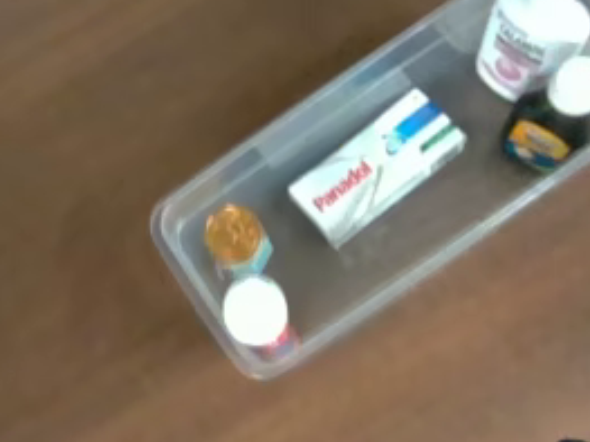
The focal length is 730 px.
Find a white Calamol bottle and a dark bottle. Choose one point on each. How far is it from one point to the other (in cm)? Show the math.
White Calamol bottle: pixel (541, 23), depth ≈ 45.4 cm
Dark bottle: pixel (546, 133), depth ≈ 46.7 cm
Difference across the image ≈ 6.8 cm
Depth difference = 46.7 − 45.4 = 1.3 cm
Straight-line distance = √(difference across the image² + depth difference²) = √(6.8² + 1.3²) = 6.9 cm
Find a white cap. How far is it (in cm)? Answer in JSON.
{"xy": [582, 86], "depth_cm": 42.0}
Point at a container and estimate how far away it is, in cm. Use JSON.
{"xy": [346, 281], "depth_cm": 53.2}
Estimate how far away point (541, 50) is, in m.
0.47
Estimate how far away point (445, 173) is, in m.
0.54
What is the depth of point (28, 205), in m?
0.61
